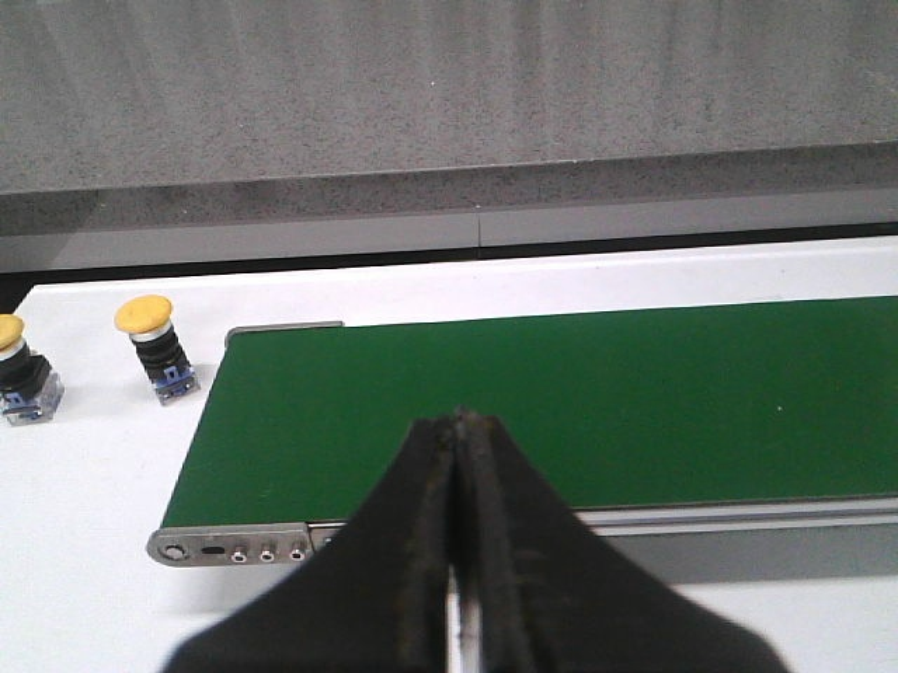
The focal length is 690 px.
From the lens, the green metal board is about 380 mm away.
